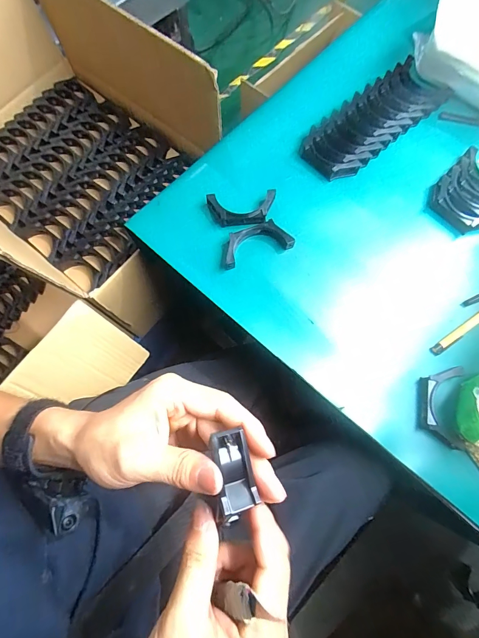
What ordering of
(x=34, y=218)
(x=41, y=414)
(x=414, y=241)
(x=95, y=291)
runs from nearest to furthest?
1. (x=41, y=414)
2. (x=414, y=241)
3. (x=95, y=291)
4. (x=34, y=218)

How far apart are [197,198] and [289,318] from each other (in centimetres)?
21.2

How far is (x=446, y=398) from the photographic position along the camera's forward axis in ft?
1.290

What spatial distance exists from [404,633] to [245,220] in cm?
94.5

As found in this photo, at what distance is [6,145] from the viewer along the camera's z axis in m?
0.622

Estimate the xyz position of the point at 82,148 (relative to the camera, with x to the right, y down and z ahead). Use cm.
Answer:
(-28.8, -31.3, 62.4)

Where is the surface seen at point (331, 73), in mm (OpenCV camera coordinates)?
(146, -388, 538)

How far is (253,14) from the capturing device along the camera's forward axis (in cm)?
150.7

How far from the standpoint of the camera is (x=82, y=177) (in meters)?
0.592

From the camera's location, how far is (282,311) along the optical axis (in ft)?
1.444

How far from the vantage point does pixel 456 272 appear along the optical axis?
45.1 centimetres

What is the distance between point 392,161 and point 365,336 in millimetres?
264

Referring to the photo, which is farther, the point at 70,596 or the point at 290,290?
the point at 290,290

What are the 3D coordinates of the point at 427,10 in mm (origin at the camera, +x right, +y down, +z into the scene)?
(324, -533, 588)

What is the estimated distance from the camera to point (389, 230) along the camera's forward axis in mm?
468

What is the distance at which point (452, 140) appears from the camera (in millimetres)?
504

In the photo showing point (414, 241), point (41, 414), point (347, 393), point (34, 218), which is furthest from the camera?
point (34, 218)

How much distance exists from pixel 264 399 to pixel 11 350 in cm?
51.5

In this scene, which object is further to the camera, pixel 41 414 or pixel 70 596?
pixel 70 596

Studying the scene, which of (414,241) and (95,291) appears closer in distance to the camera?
(414,241)

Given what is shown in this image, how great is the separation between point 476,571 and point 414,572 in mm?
153

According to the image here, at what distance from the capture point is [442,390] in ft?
1.293

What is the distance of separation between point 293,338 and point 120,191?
398 millimetres
